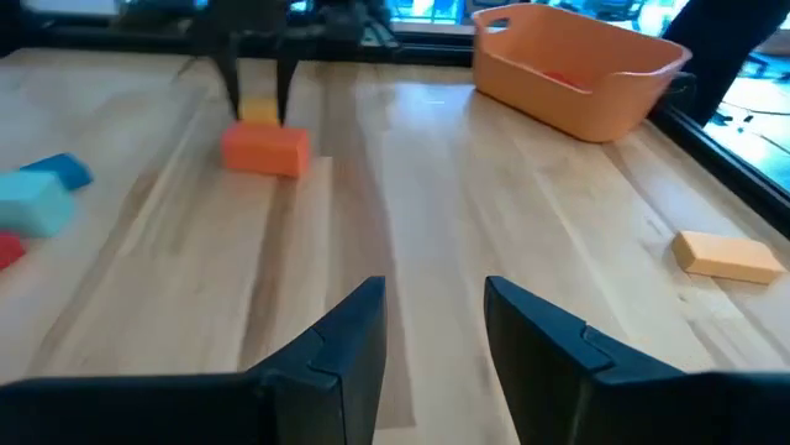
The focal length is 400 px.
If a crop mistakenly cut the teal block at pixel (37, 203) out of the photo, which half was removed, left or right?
left
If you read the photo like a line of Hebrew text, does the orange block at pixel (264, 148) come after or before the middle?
after
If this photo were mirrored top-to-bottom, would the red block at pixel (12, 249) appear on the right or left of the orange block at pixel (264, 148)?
left
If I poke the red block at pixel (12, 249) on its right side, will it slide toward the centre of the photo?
no
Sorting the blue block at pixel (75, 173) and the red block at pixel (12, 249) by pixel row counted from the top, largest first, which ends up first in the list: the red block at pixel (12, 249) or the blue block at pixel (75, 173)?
the red block
